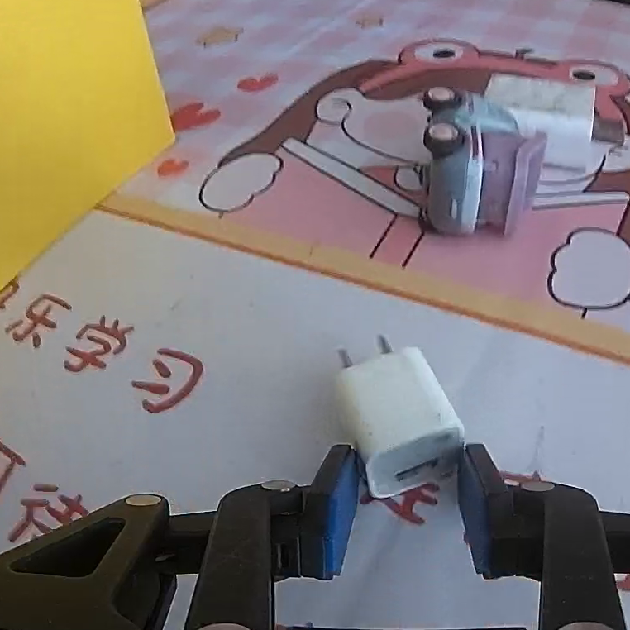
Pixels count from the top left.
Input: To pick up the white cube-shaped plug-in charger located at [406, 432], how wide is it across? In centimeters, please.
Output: Just about 2.4 centimeters.
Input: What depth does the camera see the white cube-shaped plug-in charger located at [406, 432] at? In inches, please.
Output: The white cube-shaped plug-in charger located at [406, 432] sits about 5.3 inches away.
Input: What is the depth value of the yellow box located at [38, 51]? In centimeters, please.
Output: It's about 20.6 centimeters away.
